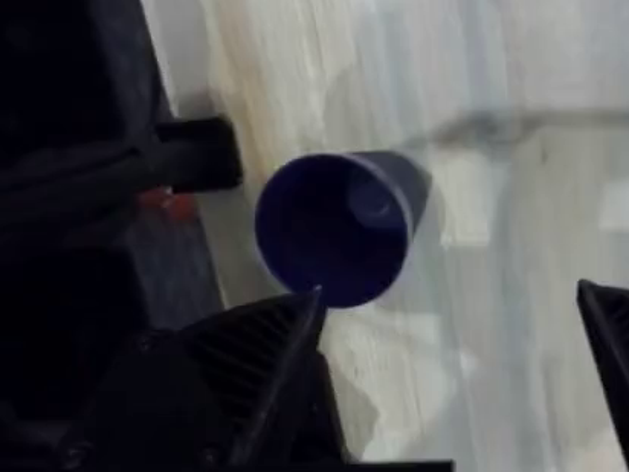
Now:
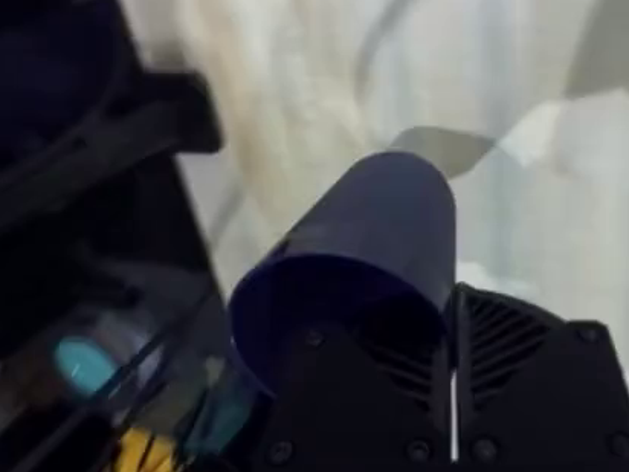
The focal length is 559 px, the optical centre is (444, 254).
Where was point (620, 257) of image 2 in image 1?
[602, 238]
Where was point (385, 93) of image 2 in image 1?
[391, 118]
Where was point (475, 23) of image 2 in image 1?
[464, 52]
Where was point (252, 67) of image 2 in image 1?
[274, 109]
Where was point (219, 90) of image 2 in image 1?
[241, 133]
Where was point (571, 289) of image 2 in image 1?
[563, 277]
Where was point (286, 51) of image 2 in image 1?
[305, 91]
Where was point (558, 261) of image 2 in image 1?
[549, 251]
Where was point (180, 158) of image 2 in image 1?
[198, 201]
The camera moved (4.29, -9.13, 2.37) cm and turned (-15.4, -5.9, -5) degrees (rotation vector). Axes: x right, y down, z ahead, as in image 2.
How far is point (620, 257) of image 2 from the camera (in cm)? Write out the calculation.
Match in image 1: (602, 238)
Lens distortion: small
Without the rotation = (602, 238) rotated by (15.4, 5.9, 5) degrees = (683, 97)
Parallax in y = 97 - 257 = -160 px
Pixels from centre = 97 - 254 = -157 px
Depth = (focal length · move down - pixels from centre · move ahead) / parallax = (559 · (-9.13) - (-157) · 2.37) / (-160) = (-5103.67 - (-372.09)) / (-160) = -4731.58 / (-160) = 29.6 cm
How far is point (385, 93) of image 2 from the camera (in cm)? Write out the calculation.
Match in image 1: (391, 118)
Lens distortion: small
Without the rotation = (391, 118) rotated by (15.4, 5.9, 5) degrees = (467, -58)
Parallax in y = -58 - 93 = -151 px
Pixels from centre = -58 - 254 = -312 px
Depth = (focal length · move down - pixels from centre · move ahead) / parallax = (559 · (-9.13) - (-312) · 2.37) / (-151) = (-5103.67 - (-739.44)) / (-151) = -4364.23 / (-151) = 28.9 cm
